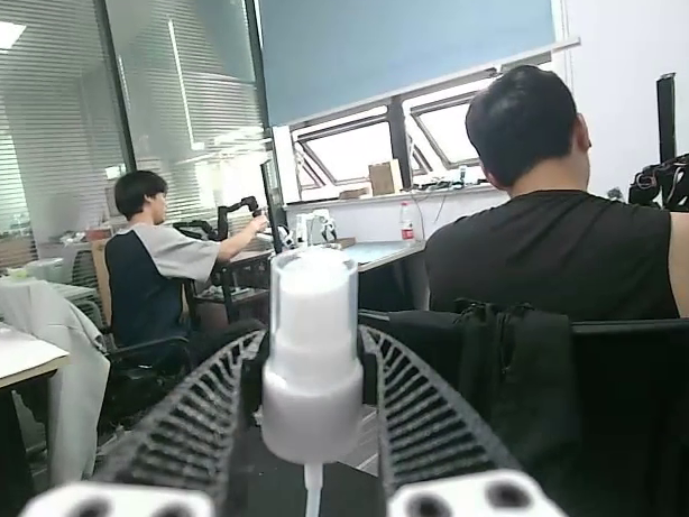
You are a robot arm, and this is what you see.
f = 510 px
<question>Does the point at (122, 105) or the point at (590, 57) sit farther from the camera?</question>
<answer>point at (122, 105)</answer>
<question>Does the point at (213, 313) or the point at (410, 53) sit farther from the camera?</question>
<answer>point at (410, 53)</answer>
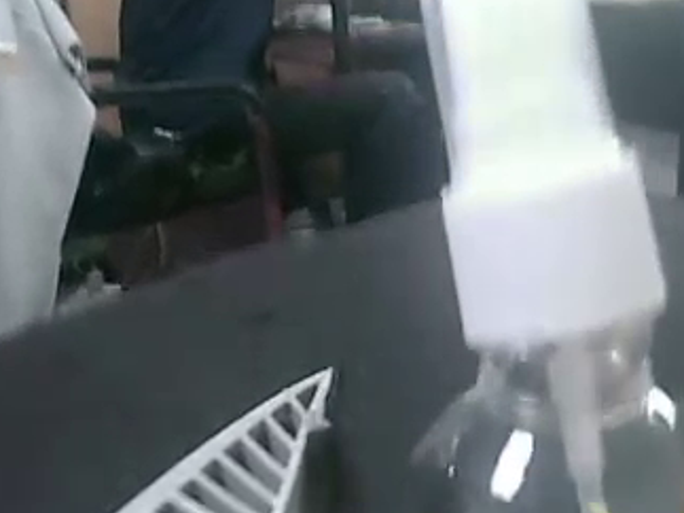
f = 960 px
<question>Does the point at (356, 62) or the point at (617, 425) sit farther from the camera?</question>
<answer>point at (356, 62)</answer>
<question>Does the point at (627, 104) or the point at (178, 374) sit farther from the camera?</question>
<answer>point at (627, 104)</answer>
